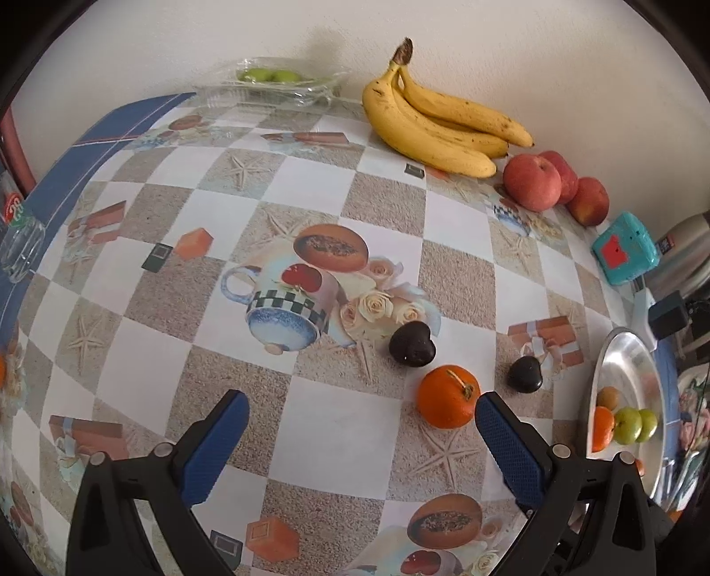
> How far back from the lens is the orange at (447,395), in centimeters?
13.1
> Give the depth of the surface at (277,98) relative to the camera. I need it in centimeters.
22.3
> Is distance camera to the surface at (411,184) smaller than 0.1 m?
no
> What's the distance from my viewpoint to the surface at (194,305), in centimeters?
15.4
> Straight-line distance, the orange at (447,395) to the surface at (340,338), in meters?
0.071
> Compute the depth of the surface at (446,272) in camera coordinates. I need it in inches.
7.8
